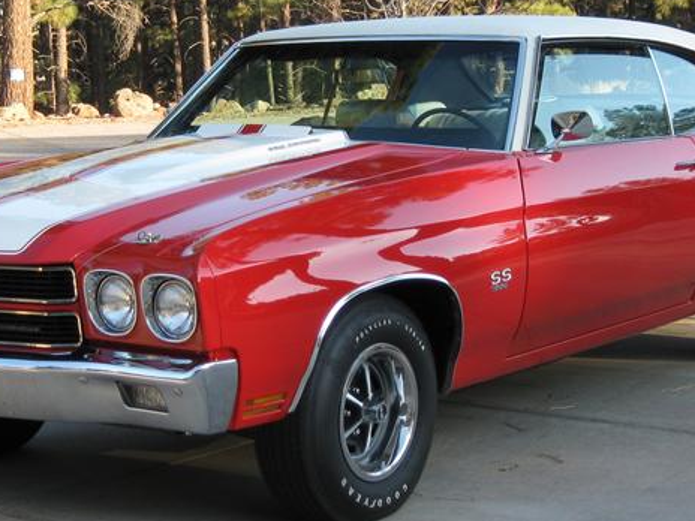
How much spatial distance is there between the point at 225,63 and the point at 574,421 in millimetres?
2012

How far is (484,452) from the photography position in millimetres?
5629

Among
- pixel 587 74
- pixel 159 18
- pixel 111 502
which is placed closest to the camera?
pixel 111 502

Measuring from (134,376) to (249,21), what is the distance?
54.3m

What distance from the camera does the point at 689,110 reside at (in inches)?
256

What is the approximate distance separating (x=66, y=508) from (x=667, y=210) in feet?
8.39

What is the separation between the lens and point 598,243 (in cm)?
560

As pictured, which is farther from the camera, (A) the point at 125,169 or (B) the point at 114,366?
(A) the point at 125,169

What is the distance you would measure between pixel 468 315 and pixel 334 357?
694 millimetres

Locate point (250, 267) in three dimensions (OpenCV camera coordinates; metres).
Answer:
(-0.27, 0.02, 4.29)

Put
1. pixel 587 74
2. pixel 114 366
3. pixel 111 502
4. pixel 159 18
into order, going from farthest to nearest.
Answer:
pixel 159 18 > pixel 587 74 > pixel 111 502 > pixel 114 366

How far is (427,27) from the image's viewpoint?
5.93m

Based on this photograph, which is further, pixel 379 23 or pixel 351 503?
pixel 379 23

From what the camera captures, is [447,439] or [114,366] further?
[447,439]

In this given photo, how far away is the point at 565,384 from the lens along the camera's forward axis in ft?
22.1

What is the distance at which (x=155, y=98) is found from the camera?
58282mm

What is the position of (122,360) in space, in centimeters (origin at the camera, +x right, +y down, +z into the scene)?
(-63, 28, 431)

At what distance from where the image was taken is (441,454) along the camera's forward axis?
18.4 feet

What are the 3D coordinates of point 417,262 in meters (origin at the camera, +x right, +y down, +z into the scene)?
(0.21, 0.01, 4.78)

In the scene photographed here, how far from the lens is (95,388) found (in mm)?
4303

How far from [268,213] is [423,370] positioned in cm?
78

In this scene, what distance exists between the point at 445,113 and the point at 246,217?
1406 mm

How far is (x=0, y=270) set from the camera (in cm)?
447
